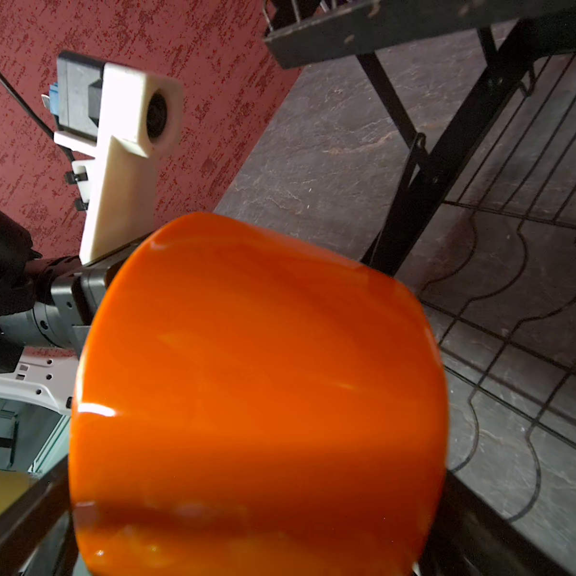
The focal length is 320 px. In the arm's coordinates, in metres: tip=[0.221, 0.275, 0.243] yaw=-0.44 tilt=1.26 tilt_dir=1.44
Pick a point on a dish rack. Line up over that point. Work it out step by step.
Dish rack: pixel (562, 296)
Where the gripper would land: (464, 520)
Gap right in the picture: about 0.107 m
Gap up in the picture: about 0.112 m
Picture right, in the arm's axes = (cos(yaw), sin(yaw)) = (cos(-0.44), sin(-0.44)) = (0.905, -0.426)
Picture up, in the arm's axes = (-sin(yaw), cos(yaw)) = (0.426, 0.905)
Move = gap right * picture right + gap up * picture up = 0.107 * (0.905, -0.426) + 0.112 * (0.426, 0.905) = (0.145, 0.056) m
Goal = tip + move = (0.221, 0.275) + (0.145, 0.056) = (0.366, 0.331) m
Length of the move = sqrt(0.145^2 + 0.056^2) = 0.155 m
Lined up to begin with (within 0.02 m)? 0.155 >= 0.02, so no
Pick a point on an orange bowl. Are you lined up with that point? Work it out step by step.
Orange bowl: pixel (261, 409)
Where the gripper would land: (464, 520)
Gap right in the picture: about 0.033 m, ignoring height (the point only appears left of the landing spot because of the viewpoint)
Gap up in the picture: about 0.001 m
Picture right, in the arm's axes = (cos(yaw), sin(yaw)) = (cos(-0.44), sin(-0.44)) = (0.905, -0.426)
Picture up, in the arm's axes = (-sin(yaw), cos(yaw)) = (0.426, 0.905)
Move = gap right * picture right + gap up * picture up = 0.033 * (0.905, -0.426) + 0.001 * (0.426, 0.905) = (0.030, -0.013) m
Goal = tip + move = (0.221, 0.275) + (0.030, -0.013) = (0.251, 0.262) m
Length of the move = sqrt(0.030^2 + (-0.013)^2) = 0.033 m
Lined up (within 0.02 m)? 0.033 >= 0.02, so no
